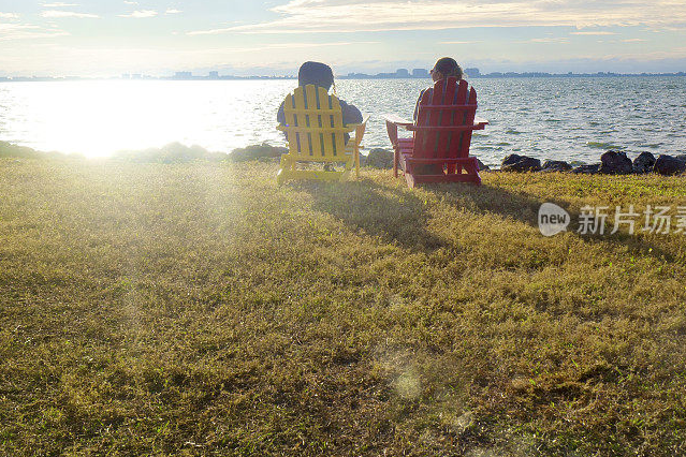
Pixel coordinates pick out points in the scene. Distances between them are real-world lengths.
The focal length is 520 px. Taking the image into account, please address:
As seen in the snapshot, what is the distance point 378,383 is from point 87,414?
1832 millimetres

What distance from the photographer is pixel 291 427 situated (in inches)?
122

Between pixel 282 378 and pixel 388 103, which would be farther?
pixel 388 103

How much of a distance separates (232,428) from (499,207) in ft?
17.1

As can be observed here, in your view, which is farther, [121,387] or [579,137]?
[579,137]

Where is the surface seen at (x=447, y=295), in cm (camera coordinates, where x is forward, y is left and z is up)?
(451, -91, -58)

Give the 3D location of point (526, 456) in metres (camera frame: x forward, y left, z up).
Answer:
(2.80, -0.99, -1.23)

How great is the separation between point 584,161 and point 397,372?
19.2 m

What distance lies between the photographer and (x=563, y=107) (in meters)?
49.8

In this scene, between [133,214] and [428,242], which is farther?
[133,214]

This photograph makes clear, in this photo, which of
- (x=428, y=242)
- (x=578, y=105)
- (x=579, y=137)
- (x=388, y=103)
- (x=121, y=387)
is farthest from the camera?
(x=388, y=103)

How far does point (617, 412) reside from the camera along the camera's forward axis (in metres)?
3.08

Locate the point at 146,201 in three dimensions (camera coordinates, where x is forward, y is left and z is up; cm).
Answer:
(782, 297, 42)

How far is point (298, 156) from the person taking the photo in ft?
29.9

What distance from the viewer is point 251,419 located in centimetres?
315

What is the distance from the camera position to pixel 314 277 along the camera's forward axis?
498 cm

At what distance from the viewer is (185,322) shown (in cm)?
426

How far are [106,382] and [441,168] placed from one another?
6.77 meters

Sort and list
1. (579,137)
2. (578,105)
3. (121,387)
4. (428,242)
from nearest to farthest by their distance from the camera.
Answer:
(121,387) < (428,242) < (579,137) < (578,105)

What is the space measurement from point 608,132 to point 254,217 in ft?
91.2

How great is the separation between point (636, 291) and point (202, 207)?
549 centimetres

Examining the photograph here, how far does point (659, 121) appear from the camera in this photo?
34192 millimetres

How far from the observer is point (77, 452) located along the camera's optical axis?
2.95 m
